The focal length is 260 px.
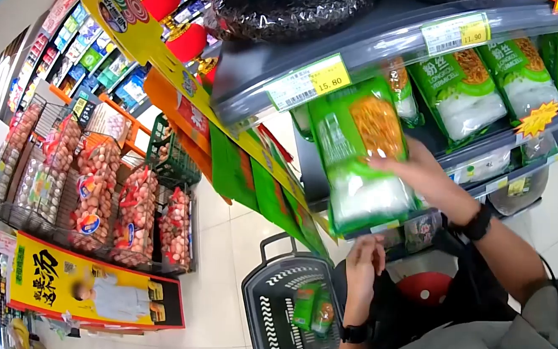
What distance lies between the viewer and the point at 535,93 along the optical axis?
0.313 meters

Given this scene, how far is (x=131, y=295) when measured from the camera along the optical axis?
120.4 centimetres

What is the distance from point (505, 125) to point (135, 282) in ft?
5.803

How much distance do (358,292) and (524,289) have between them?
0.924 feet

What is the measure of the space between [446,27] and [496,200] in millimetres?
925

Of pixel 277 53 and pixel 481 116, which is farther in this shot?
pixel 481 116

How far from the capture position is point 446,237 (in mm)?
316

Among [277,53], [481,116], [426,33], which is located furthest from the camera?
[481,116]

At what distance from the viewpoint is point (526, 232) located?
873 mm

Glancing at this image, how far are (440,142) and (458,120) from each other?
7.3 cm

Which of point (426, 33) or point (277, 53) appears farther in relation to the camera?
point (277, 53)

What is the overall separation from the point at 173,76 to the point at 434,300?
32.41 inches

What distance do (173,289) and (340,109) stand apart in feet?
5.617

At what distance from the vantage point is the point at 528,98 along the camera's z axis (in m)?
0.319

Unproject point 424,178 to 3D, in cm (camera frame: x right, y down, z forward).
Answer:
(18.9, 0.4, 30.1)

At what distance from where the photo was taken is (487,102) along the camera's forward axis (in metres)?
0.365

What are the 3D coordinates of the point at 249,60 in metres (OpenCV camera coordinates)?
(-0.040, -0.144, 0.305)

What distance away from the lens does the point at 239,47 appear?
0.337 meters

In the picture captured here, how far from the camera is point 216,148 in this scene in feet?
0.874

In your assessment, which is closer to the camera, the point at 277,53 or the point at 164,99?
the point at 164,99

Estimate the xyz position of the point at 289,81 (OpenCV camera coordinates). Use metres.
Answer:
(0.009, -0.097, 0.259)

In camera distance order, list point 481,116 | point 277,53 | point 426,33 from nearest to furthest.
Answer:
1. point 426,33
2. point 277,53
3. point 481,116

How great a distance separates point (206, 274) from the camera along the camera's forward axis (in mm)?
1573
